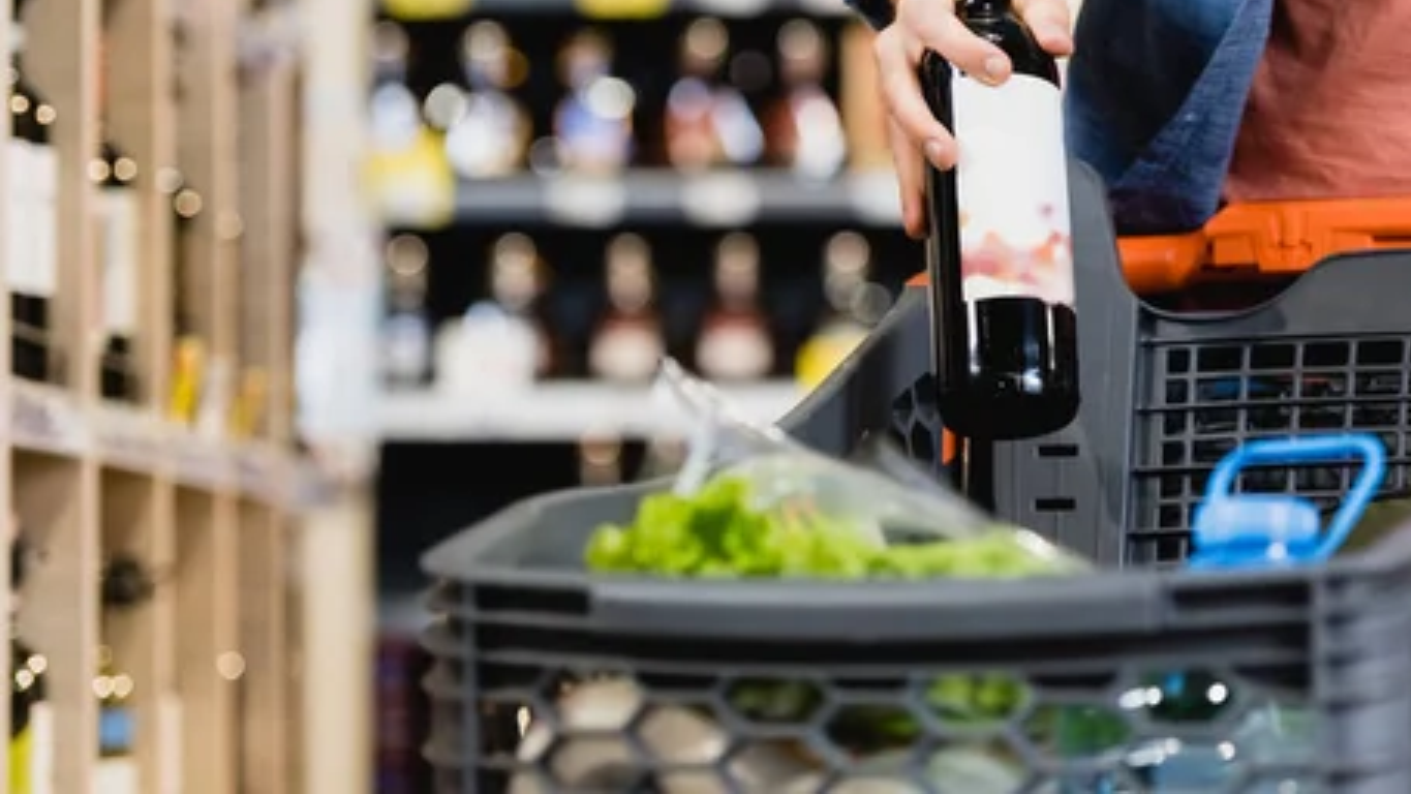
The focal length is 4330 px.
How much is the distance from the wine bottle at x=1003, y=203 to the plastic bag of lettuce at x=804, y=513, in m?
0.37 meters

Distance of the wine bottle at x=1003, y=203 from the lens, in m?
2.23 meters

